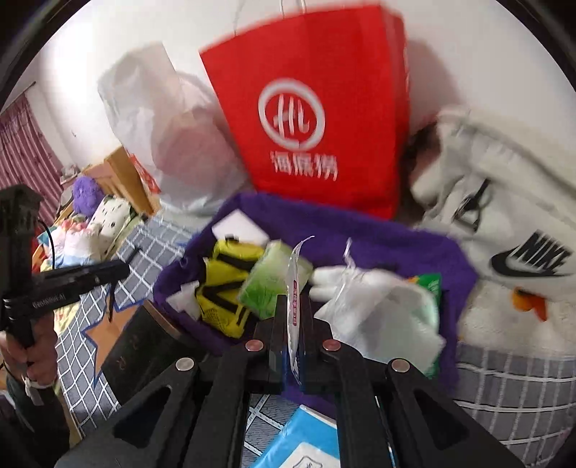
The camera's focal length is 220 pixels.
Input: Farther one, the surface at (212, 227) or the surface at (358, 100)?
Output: surface at (212, 227)
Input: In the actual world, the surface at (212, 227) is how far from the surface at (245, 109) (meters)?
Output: 0.174
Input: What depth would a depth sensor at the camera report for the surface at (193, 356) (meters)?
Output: 0.211
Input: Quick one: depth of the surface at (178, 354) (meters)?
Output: 0.190
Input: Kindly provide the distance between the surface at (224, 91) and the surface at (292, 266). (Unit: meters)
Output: 0.246
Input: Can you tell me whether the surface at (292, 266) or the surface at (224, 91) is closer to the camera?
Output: surface at (292, 266)
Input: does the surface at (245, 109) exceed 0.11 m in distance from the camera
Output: Yep.
